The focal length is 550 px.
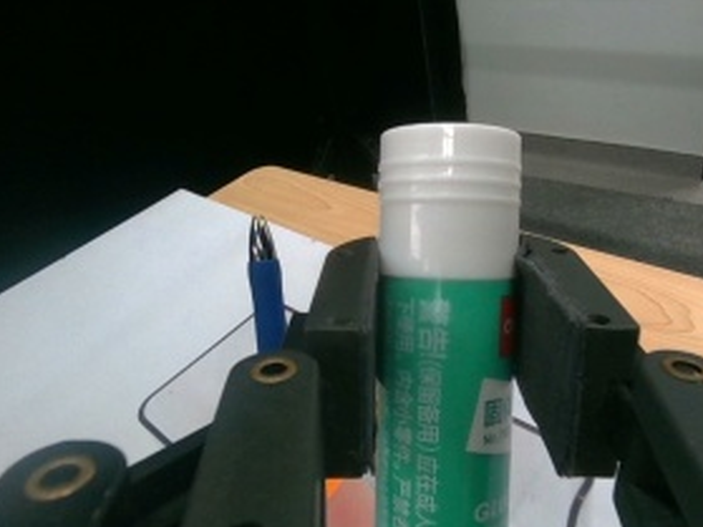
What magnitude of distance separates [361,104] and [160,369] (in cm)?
112.3

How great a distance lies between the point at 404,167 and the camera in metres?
0.09

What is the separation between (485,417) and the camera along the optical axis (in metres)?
0.09

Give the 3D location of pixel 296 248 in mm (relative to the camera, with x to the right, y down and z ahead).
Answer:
(-41, -12, 425)

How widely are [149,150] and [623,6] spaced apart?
116.1 centimetres

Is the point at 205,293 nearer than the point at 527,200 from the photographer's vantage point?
Yes

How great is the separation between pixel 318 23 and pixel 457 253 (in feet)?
4.28

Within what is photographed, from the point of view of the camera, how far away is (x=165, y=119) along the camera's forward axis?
3.555 feet

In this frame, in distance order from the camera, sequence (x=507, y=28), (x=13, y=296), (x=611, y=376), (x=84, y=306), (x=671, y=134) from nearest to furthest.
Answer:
1. (x=611, y=376)
2. (x=84, y=306)
3. (x=13, y=296)
4. (x=671, y=134)
5. (x=507, y=28)

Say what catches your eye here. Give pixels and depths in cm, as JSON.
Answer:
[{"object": "white ribbed cap", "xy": [449, 202], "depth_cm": 9.0}, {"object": "glue stick", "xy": [449, 329], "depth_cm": 8.6}]

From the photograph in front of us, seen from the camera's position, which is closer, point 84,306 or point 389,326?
point 389,326

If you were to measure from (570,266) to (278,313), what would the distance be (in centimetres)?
12.5

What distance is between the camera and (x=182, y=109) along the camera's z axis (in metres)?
1.10

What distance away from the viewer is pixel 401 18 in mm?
1153

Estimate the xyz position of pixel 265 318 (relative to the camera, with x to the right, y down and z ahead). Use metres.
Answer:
(-0.029, 0.019, 0.193)

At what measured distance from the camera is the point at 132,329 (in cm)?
39.0

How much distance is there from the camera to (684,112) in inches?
52.65

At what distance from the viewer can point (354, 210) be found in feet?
1.59
